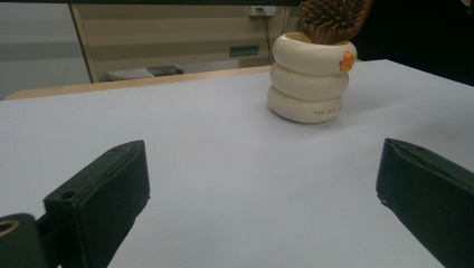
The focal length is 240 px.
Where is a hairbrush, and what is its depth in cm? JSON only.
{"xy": [331, 20], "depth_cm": 28.6}
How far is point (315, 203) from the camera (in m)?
0.20
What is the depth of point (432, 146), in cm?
28.7
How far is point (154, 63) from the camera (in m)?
1.40
